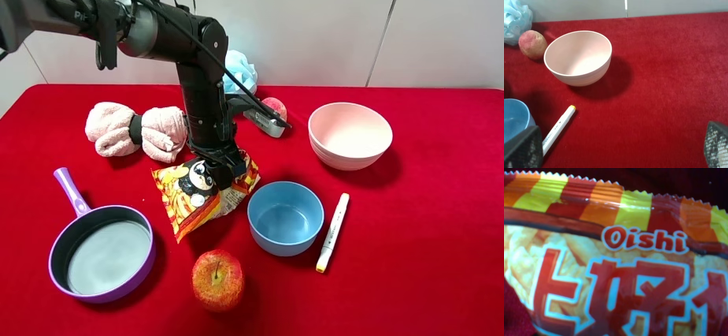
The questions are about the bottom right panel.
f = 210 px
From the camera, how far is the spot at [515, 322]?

about 15 cm

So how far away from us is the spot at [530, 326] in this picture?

about 15 cm

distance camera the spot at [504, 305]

about 14 cm

